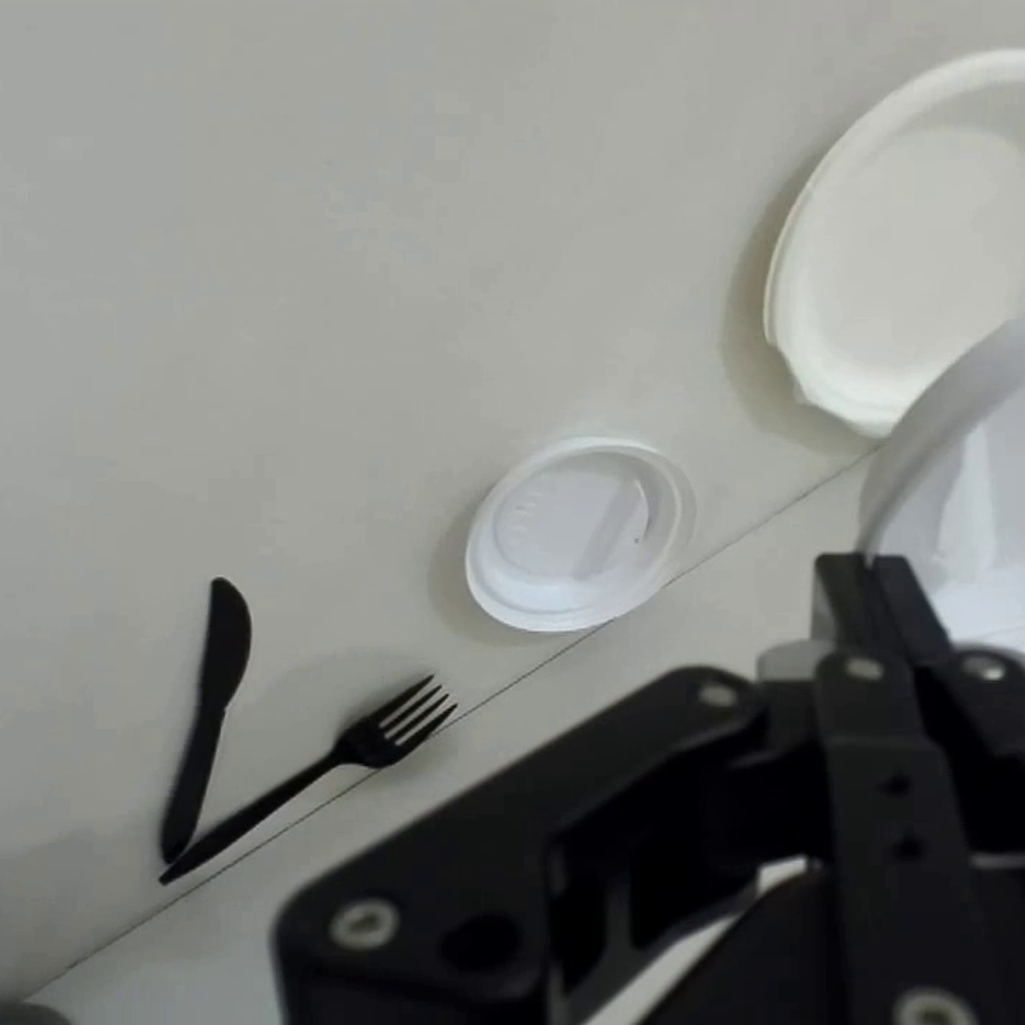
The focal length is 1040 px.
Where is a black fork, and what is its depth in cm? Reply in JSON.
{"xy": [400, 723], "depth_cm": 43.5}
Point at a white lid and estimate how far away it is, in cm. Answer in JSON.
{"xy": [957, 215], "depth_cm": 38.5}
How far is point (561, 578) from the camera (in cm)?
42.5
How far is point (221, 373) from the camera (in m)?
0.319
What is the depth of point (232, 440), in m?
0.336
